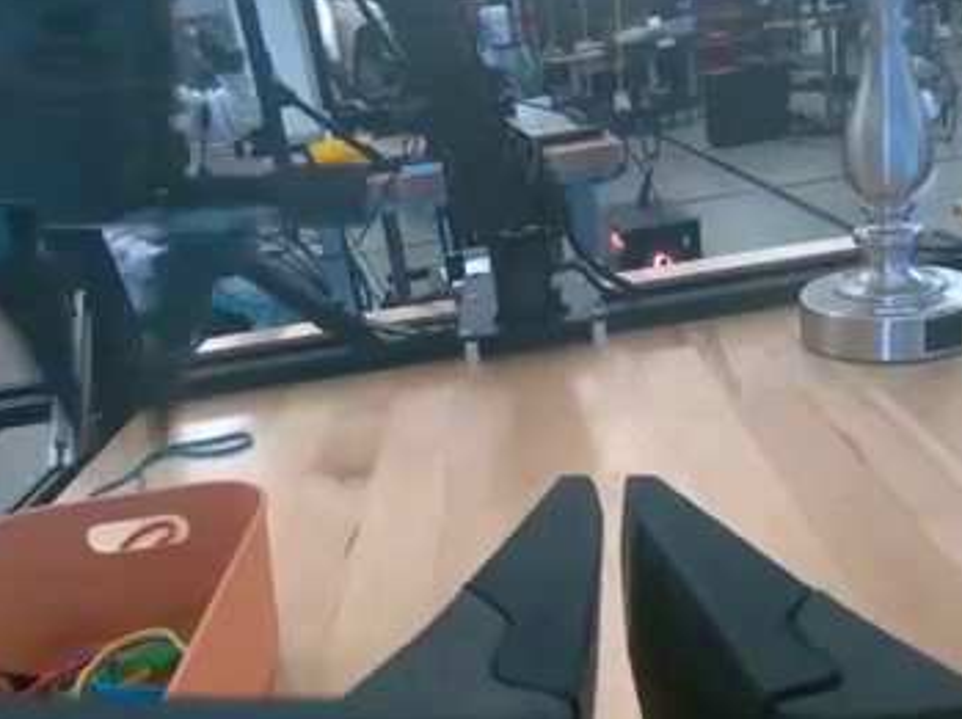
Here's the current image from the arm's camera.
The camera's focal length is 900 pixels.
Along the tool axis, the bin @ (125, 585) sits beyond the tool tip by 258 mm.
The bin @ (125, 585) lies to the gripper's left.
